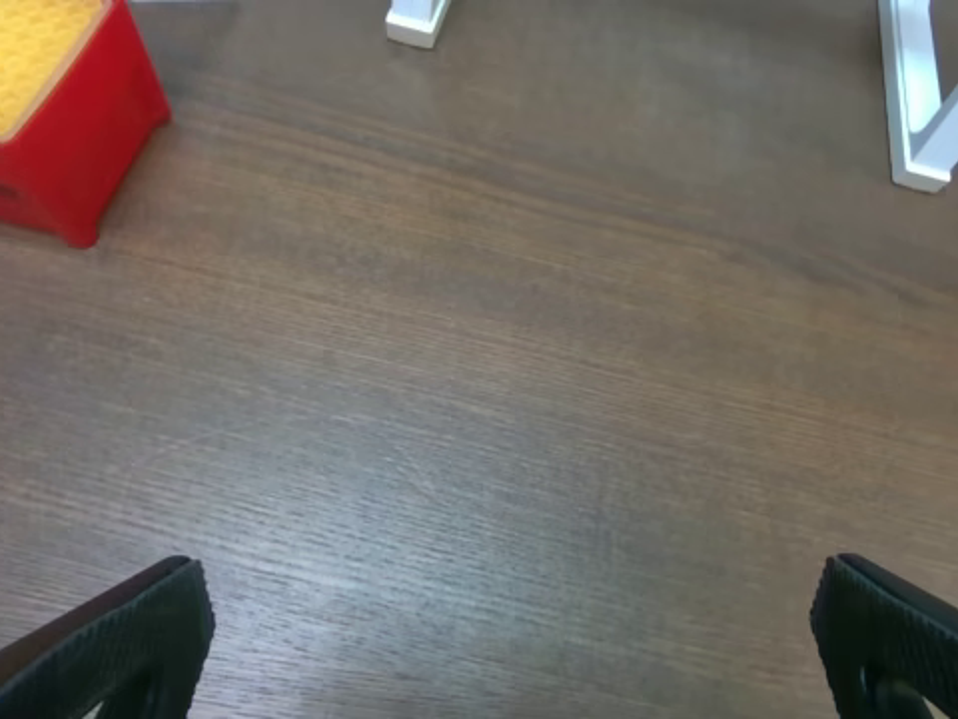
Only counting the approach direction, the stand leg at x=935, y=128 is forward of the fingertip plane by 28.4 centimetres.
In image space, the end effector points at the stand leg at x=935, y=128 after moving up.
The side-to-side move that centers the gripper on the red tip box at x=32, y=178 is 17.5 centimetres left.
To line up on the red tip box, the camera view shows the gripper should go up.
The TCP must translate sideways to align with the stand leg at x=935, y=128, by 21.4 centimetres right.
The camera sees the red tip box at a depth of 23.3 centimetres.
